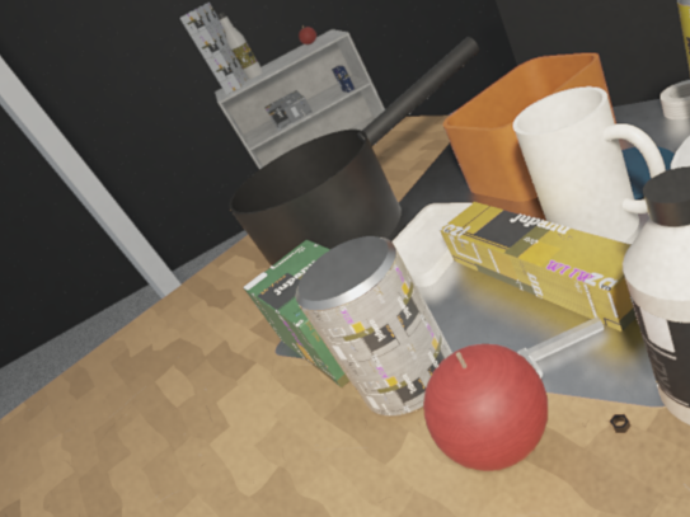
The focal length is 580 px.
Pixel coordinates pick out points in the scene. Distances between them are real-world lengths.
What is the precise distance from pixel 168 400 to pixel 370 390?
0.865 ft

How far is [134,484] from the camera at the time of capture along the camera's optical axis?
50.0 cm

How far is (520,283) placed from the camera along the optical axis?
449 millimetres

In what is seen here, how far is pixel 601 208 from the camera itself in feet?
1.391

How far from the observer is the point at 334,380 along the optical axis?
1.530 ft

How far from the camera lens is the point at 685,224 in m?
0.240

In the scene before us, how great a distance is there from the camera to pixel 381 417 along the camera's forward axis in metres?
0.419

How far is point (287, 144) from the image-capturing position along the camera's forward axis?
243.9cm

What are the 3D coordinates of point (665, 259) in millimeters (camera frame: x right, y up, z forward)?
(145, -1, 249)

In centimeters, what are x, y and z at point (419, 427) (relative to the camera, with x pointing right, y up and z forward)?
(5.1, -11.5, 39.3)

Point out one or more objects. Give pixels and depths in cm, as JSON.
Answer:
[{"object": "box", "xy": [544, 261], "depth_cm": 40.7}]

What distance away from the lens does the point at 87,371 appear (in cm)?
72.4
